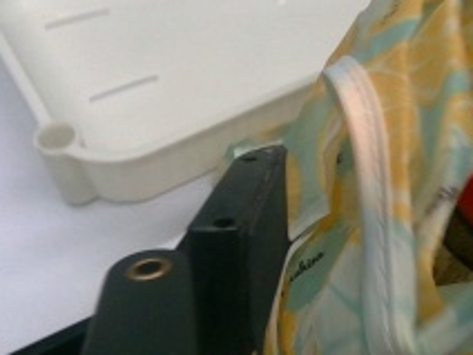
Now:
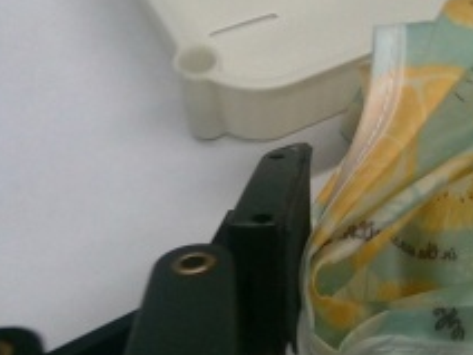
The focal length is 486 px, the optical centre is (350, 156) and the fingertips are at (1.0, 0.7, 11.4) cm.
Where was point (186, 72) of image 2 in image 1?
[44, 148]
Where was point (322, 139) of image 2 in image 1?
[195, 196]
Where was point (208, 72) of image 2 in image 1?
[67, 147]
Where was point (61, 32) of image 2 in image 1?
out of view
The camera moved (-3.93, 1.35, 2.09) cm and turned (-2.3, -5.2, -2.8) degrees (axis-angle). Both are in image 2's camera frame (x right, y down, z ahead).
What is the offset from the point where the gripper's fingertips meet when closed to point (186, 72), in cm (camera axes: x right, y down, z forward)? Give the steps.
In image 1: (44, 148)
Lens distortion: small
Corrected for the turn = (44, 148) rotated by (2.3, 5.2, 2.8) degrees = (103, 116)
Shift in x = 103 − 186 = -83 px
Pixels from centre = 103 − 350 = -247 px
Depth = (focal length × move right − pixels from centre × move ahead) / shift = (486 × (-3.93) − (-247) × 2.09) / (-83) = (-1909.98 − (-516.23)) / (-83) = -1393.75 / (-83) = 16.8 cm
Right of the camera = (x − centre x) × depth / focal length = (186 − 350) × 16.8 / 486 = -5.7 cm
Down from the camera = (y − centre y) × depth / focal length = (72 − 156) × 16.8 / 486 = -2.9 cm
From the fingertips = (right, down, depth) − fingertips = (-5.7, -2.9, 16.8) − (1.0, 0.7, 11.4) = (-6.7, -3.6, 5.4) cm
Between the fingers? no
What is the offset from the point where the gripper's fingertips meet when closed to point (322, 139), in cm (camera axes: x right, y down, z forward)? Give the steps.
In image 1: (195, 196)
Lens distortion: small
Corrected for the turn = (195, 196) rotated by (2.3, 5.2, 2.8) degrees = (241, 169)
Shift in x = 241 − 322 = -81 px
Pixels from centre = 241 − 350 = -109 px
Depth = (focal length × move right − pixels from centre × move ahead) / shift = (486 × (-3.93) − (-109) × 2.09) / (-81) = (-1909.98 − (-227.81)) / (-81) = -1682.17 / (-81) = 20.8 cm
Right of the camera = (x − centre x) × depth / focal length = (322 − 350) × 20.8 / 486 = -1.2 cm
Down from the camera = (y − centre y) × depth / focal length = (139 − 156) × 20.8 / 486 = -0.7 cm
From the fingertips = (right, down, depth) − fingertips = (-1.2, -0.7, 20.8) − (1.0, 0.7, 11.4) = (-2.2, -1.4, 9.4) cm
Between the fingers? no
